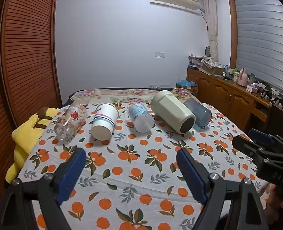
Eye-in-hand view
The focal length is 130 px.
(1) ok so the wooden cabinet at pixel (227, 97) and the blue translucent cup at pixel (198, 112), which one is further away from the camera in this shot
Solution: the wooden cabinet
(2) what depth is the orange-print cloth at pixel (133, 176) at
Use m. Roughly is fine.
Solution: 0.23 meters
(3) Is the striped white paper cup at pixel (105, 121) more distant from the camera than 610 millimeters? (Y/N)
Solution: N
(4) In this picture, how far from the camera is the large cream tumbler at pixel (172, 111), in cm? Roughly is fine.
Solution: 35 centimeters
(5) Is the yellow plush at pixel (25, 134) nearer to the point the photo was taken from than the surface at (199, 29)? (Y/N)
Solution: Y
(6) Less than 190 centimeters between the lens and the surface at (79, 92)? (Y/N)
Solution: Y
